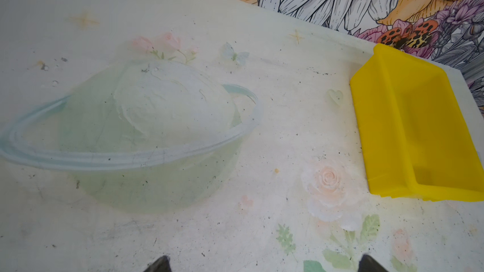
Operator: will need to grip the yellow bin, how wide is it
Measure in millimetres. No need to be exact.
Robot: 186 mm.
Operator: I want to know how far the yellow bin is from the camera. Measure in millimetres. No need to be exact.
Robot: 380 mm.
